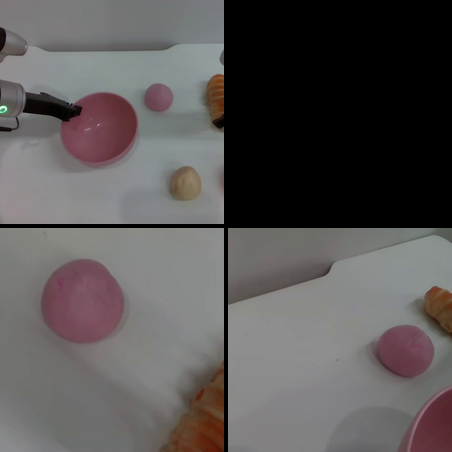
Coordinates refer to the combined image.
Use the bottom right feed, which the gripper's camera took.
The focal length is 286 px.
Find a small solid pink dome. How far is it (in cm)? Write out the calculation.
Location: (406, 350)
Opposite edges: (386, 331), (425, 370)
Apparent span = sqrt((425 - 386)^2 + (370 - 331)^2) = 55 px
True span ≈ 6.4 cm
Distance from the camera = focal length * true span / apparent span = 286 * 6.4 / 55 = 33.3 cm
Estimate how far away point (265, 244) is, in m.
0.361
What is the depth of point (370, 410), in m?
0.299
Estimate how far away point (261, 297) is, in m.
0.380
